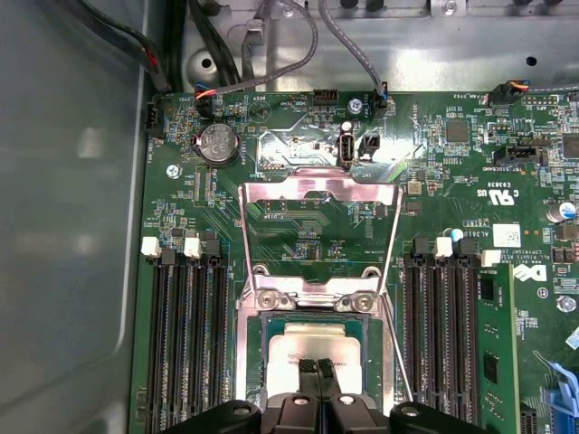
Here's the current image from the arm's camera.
Query: From where this photo was taken, how far away is the green motherboard at 451,164?
Result: 18.1 centimeters
Query: what's the real distance the thin metal lever rod at 399,358 to the green motherboard at 451,164
Result: 9.9 centimeters
Query: Which one is farther, camera-wise: the spot at pixel 450,38 or the thin metal lever rod at 399,358?
Result: the spot at pixel 450,38
Query: Is the spot at pixel 16,114 or is the spot at pixel 332,111 the farther one from the camera?
Result: the spot at pixel 332,111
Query: If you stretched a string from the spot at pixel 153,258 straight to the spot at pixel 332,111, how long would it be?
Result: 11.6 centimeters
Query: What's the camera depth reading for the spot at pixel 154,179?
Result: 18.8 centimeters
Query: How far is the spot at pixel 154,179 from the spot at pixel 450,38?
Result: 18.3 centimeters
Query: What is the distance between the camera and the spot at pixel 379,398?
Result: 16.9 centimeters
